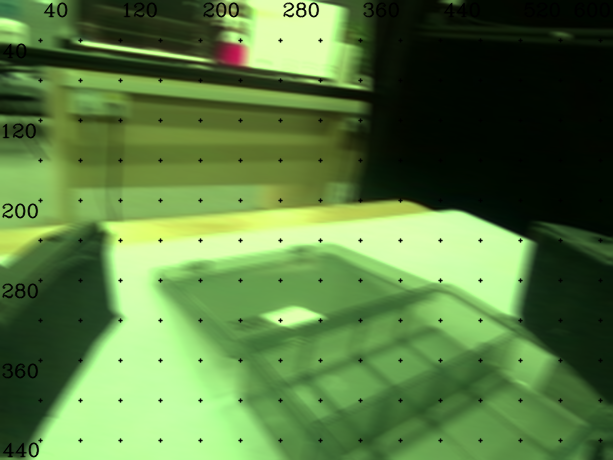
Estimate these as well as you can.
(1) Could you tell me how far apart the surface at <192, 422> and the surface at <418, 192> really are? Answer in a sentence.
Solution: The Euclidean distance from the surface at <192, 422> to the surface at <418, 192> measures 1.30m.
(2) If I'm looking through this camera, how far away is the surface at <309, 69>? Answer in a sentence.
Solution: The surface at <309, 69> is at a depth of 2.12m.
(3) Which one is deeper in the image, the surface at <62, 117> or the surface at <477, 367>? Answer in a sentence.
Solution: Of the pair the surface at <477, 367> and the surface at <62, 117>, the one farther out is the surface at <62, 117>.
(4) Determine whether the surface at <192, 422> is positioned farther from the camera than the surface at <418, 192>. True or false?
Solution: False
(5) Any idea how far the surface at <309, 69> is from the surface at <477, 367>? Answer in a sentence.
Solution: The estimated distance from the surface at <477, 367> to the surface at <309, 69> is 2.05m.
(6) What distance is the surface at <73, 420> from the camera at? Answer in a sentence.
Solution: Looking through the camera, the surface at <73, 420> is about 0.21m away.
